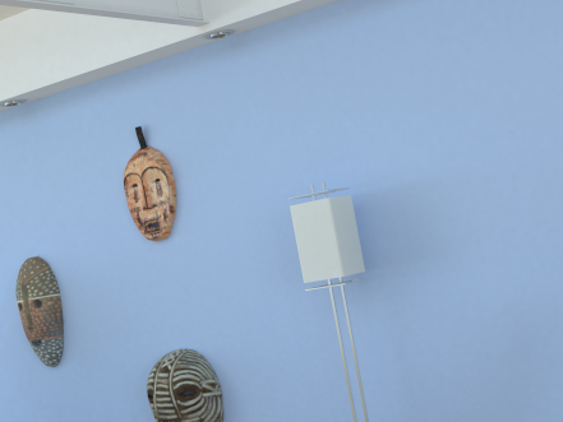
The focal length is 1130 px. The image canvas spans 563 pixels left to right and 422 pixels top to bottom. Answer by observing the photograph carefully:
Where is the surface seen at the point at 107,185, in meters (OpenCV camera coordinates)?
(-0.79, -0.12, 5.12)

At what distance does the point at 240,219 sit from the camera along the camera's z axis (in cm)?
476

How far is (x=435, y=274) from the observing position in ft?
14.2

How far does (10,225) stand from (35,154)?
38 cm

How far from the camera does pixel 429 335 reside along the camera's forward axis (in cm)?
435

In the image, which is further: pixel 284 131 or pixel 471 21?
pixel 284 131

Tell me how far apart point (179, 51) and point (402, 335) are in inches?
60.4

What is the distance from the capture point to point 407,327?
173 inches

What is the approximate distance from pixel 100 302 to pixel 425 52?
1.93 meters

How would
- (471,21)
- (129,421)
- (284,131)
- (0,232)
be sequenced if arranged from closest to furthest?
(471,21) < (284,131) < (129,421) < (0,232)

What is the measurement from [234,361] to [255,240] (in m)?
0.54

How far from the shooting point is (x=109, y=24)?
4.80 metres

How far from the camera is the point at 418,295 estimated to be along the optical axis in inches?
172

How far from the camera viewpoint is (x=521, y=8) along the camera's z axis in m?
4.09

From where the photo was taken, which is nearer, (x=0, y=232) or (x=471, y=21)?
(x=471, y=21)

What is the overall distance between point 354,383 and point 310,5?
58.9 inches

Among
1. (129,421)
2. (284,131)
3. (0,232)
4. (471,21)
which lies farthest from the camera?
(0,232)

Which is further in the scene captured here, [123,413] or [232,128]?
[123,413]

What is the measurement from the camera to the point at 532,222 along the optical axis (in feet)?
13.5

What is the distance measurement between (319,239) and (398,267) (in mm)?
347

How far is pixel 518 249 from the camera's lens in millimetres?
4145

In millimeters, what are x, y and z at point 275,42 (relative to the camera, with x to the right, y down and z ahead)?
(-29, -677, 4618)

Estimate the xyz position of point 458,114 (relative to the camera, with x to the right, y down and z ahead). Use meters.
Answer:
(0.65, -0.35, 4.23)
